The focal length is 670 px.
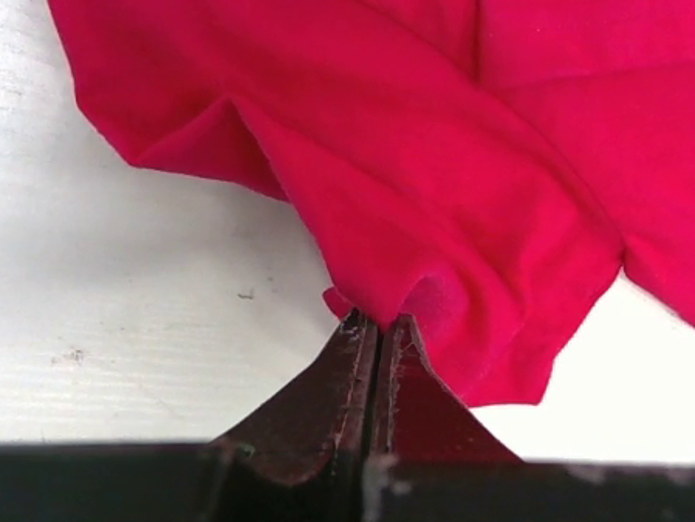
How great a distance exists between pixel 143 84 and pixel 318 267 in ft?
0.240

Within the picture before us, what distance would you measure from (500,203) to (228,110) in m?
0.091

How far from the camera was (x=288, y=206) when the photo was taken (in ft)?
0.632

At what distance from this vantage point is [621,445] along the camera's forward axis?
0.963ft

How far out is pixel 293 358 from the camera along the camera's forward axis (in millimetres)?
216

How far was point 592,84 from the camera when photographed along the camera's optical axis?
0.204 m

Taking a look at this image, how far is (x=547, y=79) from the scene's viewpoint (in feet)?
0.630

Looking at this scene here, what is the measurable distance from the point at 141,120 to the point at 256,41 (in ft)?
0.108

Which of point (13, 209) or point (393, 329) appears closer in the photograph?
point (393, 329)

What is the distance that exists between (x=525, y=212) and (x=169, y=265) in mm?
108

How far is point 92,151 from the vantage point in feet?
0.556

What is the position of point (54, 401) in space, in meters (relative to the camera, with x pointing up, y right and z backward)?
(-0.040, -0.082, -0.197)

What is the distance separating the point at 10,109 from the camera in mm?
160

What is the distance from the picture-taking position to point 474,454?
74 millimetres

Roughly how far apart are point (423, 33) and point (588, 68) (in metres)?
0.054

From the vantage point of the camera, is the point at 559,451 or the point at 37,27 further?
the point at 559,451

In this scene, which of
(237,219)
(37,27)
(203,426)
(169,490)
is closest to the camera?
(169,490)

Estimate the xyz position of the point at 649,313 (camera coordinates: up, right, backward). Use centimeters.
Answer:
(-2.1, 12.2, -26.1)

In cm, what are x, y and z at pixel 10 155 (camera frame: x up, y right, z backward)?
(2.5, -7.9, -16.4)

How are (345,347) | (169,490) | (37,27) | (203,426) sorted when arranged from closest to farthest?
(169,490) → (345,347) → (37,27) → (203,426)

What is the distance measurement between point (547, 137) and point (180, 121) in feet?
0.368

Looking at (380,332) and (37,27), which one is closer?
(380,332)

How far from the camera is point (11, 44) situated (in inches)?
6.07
